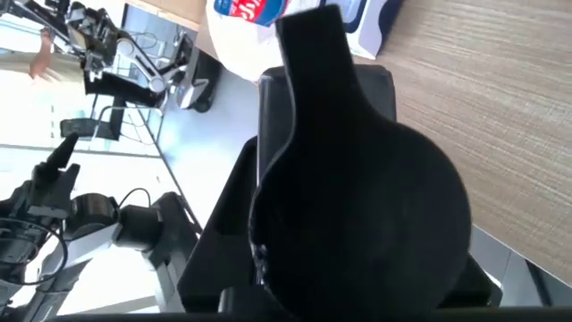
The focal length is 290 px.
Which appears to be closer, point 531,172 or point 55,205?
point 531,172

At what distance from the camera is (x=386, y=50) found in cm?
37.1

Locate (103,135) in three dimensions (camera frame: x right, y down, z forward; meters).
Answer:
(-1.894, -0.254, 3.018)

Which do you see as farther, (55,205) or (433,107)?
(55,205)

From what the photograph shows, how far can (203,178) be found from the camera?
236.1 centimetres

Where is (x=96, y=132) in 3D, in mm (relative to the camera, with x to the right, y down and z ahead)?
(-1961, -281, 3003)

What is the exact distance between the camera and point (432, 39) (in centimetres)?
32.9

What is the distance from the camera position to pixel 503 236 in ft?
0.842

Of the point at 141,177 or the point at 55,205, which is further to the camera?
the point at 141,177

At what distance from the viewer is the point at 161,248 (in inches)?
20.79

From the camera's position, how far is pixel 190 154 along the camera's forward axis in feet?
8.451

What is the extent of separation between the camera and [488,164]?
0.895 ft

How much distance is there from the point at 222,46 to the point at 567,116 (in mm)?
523

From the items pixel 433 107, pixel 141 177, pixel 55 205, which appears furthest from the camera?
pixel 141 177

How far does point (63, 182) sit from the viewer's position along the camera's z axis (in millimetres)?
474

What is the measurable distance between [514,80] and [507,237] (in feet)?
0.468

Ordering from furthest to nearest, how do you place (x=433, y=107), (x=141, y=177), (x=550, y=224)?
1. (x=141, y=177)
2. (x=433, y=107)
3. (x=550, y=224)

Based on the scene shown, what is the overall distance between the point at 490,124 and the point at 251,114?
5.856 ft

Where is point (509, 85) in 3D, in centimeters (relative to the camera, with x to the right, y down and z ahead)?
(20.9, -6.9, 26.8)

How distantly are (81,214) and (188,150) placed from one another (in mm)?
2235

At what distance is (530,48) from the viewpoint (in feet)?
0.856

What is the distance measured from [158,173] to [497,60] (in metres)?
3.095

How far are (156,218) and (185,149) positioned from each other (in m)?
2.236
